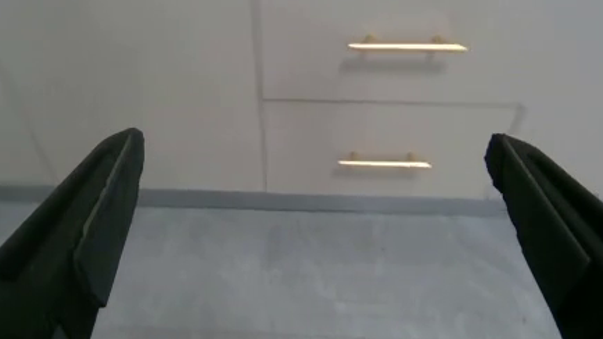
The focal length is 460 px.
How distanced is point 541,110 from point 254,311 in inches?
21.56

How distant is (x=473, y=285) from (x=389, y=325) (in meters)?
0.171

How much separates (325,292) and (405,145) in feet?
0.935

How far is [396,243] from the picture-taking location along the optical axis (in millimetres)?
857

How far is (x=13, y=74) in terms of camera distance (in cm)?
66.2

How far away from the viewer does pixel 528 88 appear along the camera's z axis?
65.5cm

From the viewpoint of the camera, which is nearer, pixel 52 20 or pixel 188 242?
pixel 52 20

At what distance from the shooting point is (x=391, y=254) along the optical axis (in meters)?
0.841

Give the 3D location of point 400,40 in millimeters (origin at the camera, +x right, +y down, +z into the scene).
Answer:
(133, -172, 607)

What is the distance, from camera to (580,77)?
25.28 inches

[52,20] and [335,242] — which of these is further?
[335,242]

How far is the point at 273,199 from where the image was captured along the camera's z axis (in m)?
0.894

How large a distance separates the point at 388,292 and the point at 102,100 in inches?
22.27

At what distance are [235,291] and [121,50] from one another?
0.432 m

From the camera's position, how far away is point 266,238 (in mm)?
861

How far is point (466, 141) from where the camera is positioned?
72.7cm

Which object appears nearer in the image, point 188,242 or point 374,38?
point 374,38

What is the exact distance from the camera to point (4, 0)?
0.577m

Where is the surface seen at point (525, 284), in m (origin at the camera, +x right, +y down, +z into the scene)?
(0.391, 0.200, 0.809)

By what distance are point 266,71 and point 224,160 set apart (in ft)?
0.640

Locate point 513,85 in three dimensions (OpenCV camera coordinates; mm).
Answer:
(302, -120, 653)
